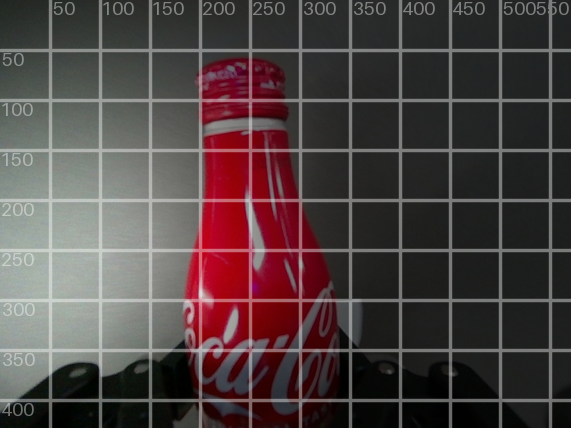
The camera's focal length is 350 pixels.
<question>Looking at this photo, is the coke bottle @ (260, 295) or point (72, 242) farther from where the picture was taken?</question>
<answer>Seen from the camera, of the coke bottle @ (260, 295) and point (72, 242) the further one is point (72, 242).</answer>
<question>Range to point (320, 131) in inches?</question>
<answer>The estimated depth of point (320, 131) from the camera is 7.0 in.</answer>
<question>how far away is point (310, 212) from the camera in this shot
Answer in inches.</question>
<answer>Relative to the camera, point (310, 212) sits at a depth of 7.1 in.</answer>
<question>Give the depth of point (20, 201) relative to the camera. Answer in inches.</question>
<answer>Point (20, 201) lies at roughly 7.3 in from the camera.</answer>
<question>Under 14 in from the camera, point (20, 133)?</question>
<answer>yes</answer>
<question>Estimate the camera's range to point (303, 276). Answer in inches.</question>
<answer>Relative to the camera, point (303, 276) sits at a depth of 4.0 in.</answer>
